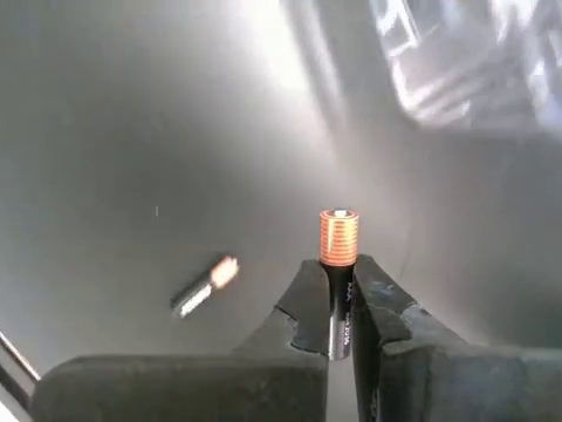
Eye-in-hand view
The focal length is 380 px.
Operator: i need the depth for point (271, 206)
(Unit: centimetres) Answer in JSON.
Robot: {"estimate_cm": 22.6}
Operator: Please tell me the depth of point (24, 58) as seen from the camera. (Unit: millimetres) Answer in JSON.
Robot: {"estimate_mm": 188}
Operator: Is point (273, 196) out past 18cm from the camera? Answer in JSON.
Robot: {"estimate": true}
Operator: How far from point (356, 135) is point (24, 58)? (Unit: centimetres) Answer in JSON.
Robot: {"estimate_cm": 18.0}
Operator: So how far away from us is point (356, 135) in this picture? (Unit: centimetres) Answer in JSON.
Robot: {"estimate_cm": 22.7}
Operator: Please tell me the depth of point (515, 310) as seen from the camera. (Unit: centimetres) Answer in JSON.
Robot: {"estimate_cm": 27.3}
